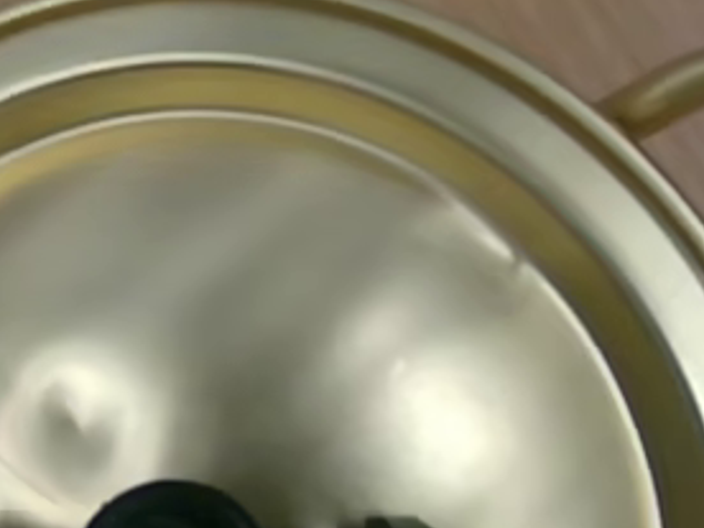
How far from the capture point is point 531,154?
14.5 centimetres

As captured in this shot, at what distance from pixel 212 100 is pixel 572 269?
58 millimetres

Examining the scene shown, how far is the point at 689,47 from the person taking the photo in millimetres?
216

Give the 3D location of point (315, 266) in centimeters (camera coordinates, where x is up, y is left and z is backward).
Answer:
(0.0, 0.6, -15.4)

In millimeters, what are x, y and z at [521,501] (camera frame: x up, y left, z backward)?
(-35, -25, -152)

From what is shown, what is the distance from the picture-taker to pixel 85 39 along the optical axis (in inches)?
5.83

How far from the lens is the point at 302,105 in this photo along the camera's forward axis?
15.1 cm

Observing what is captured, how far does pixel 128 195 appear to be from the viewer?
154 millimetres

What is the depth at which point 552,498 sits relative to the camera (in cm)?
15.1

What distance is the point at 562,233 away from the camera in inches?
5.72

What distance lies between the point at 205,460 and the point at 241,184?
0.043m

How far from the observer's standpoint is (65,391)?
152 mm

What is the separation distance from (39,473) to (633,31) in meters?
0.149

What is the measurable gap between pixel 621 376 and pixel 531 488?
2.1cm

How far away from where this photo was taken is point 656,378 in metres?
0.143

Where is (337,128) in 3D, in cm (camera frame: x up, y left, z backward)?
(2.0, 0.3, -15.2)

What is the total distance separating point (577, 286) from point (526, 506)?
0.110 ft
